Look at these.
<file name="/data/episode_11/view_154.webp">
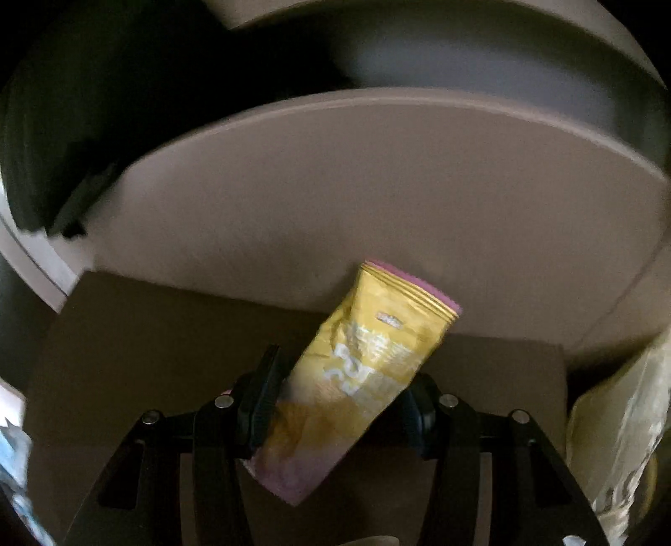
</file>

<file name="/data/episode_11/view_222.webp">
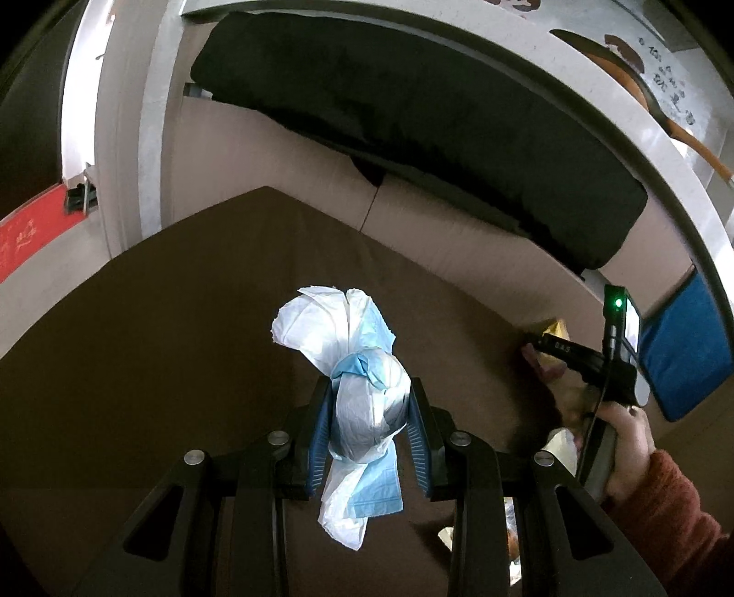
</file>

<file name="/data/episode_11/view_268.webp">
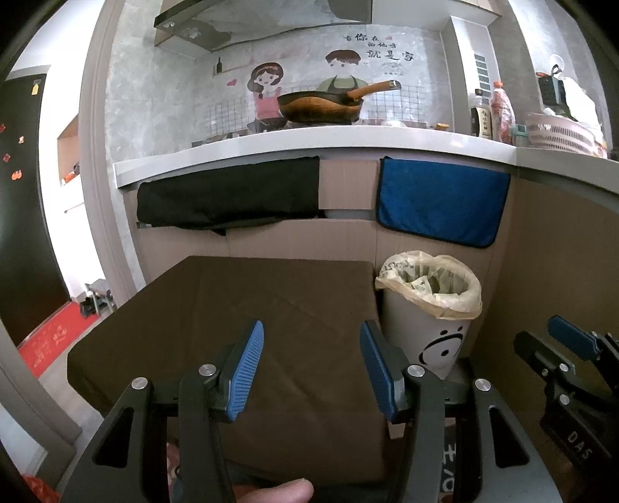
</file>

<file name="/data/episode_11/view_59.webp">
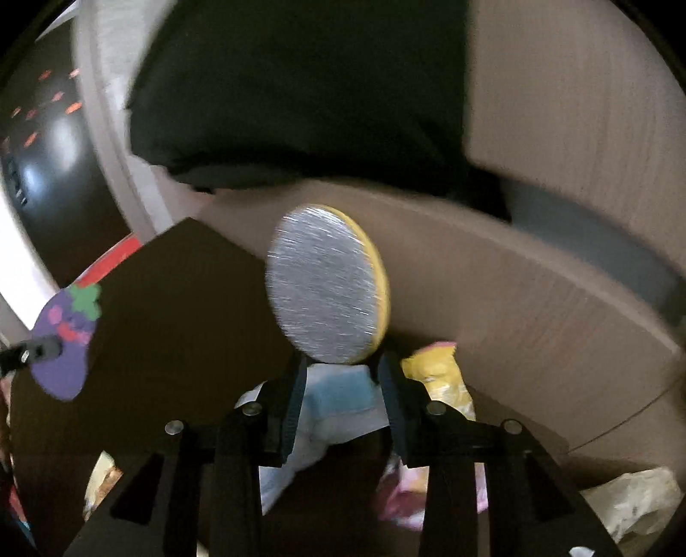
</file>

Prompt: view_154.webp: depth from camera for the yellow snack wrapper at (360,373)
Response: roughly 8.8 centimeters

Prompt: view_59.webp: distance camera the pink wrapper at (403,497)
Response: roughly 10.9 centimeters

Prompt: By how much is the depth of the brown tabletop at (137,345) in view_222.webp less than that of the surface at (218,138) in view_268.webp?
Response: 96.2 centimeters

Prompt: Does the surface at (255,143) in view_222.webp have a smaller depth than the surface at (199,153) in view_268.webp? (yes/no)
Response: yes

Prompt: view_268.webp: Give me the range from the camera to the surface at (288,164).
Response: roughly 56.5 centimeters

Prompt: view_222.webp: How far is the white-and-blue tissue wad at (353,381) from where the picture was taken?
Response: roughly 10.3 centimeters

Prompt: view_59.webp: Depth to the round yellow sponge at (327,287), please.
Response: roughly 15.9 centimeters

